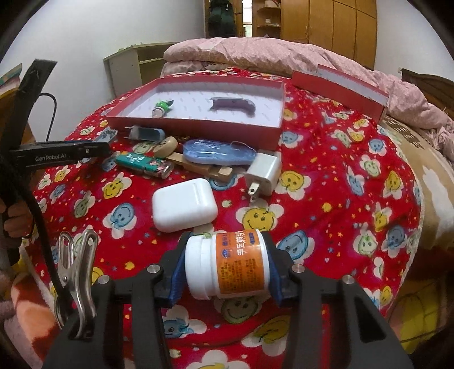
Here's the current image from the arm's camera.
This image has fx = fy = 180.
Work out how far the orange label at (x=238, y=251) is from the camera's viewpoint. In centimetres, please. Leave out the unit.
9.0
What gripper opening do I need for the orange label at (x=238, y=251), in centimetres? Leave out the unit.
2.4
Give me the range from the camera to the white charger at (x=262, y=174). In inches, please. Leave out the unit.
5.9
